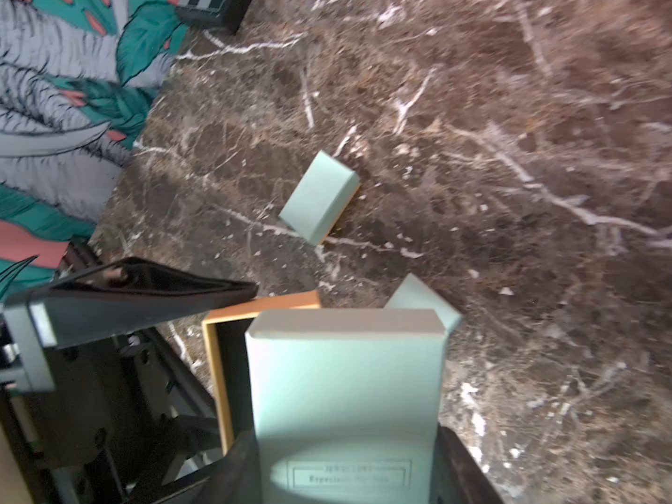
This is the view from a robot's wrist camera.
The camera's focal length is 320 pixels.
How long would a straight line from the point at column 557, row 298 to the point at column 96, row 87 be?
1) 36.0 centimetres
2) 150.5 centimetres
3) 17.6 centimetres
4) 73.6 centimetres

4)

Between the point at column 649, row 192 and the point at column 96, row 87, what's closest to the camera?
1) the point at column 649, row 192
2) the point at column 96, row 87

1)

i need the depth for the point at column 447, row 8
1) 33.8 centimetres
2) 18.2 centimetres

1)

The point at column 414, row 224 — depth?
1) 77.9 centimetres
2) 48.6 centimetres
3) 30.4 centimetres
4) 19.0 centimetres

3)

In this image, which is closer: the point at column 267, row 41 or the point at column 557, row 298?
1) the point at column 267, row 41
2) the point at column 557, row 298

2)

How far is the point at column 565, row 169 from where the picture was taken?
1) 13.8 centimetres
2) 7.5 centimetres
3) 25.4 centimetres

3)

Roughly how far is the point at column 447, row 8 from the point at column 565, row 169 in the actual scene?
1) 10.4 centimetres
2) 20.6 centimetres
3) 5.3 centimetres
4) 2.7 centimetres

2)

